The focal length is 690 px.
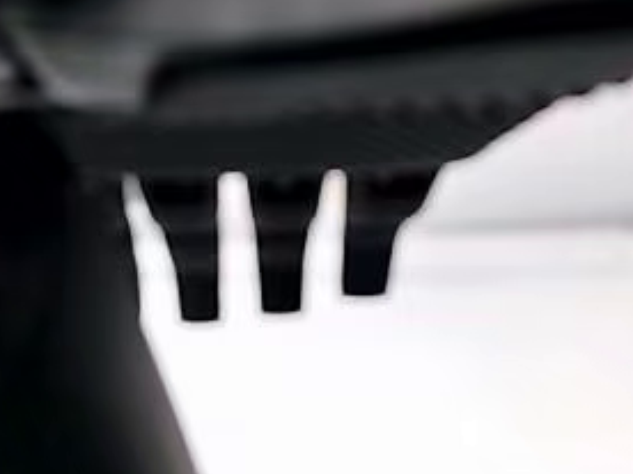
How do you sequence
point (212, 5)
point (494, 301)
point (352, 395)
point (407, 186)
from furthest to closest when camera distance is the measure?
point (494, 301)
point (352, 395)
point (407, 186)
point (212, 5)

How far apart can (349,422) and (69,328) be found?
52.7 cm

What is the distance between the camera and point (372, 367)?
0.686 m

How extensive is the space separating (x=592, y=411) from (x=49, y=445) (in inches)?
20.87

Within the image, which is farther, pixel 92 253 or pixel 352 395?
pixel 352 395

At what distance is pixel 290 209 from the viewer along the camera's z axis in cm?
14.3

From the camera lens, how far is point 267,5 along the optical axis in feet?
0.195

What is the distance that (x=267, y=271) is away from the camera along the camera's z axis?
0.502 ft

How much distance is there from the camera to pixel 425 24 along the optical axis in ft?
0.199

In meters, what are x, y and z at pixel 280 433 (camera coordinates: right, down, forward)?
(-0.030, 0.166, 0.564)

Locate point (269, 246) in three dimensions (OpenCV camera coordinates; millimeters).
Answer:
(-10, 2, 150)

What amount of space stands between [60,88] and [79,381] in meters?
0.025

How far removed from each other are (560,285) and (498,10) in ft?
2.769

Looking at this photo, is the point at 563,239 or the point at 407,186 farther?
the point at 563,239

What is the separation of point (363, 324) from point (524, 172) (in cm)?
39.2

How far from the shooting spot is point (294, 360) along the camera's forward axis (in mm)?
746

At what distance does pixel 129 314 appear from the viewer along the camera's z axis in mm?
65

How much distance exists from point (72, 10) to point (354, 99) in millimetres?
25

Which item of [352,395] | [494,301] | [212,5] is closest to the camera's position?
[212,5]

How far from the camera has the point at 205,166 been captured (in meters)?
0.069

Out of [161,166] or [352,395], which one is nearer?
[161,166]

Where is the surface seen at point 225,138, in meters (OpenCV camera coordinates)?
(-0.009, -0.009, 0.067)

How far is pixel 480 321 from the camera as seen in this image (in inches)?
30.62
